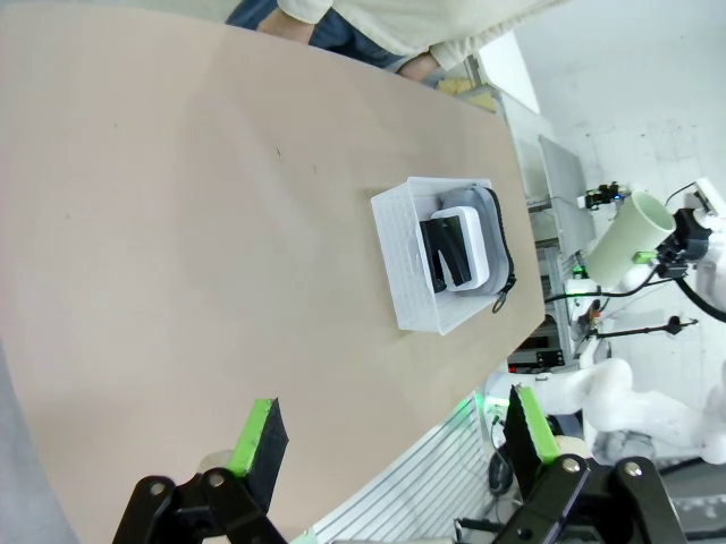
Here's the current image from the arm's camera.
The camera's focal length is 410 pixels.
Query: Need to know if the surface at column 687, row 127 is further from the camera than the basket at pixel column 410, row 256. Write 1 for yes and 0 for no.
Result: 1
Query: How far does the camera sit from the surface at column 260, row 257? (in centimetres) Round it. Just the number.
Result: 42
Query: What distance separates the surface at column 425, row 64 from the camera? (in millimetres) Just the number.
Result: 787
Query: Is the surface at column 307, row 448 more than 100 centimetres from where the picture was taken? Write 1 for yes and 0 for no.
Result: 0
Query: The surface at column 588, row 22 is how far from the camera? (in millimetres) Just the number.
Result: 1985
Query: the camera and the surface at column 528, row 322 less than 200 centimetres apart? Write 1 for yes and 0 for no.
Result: 1
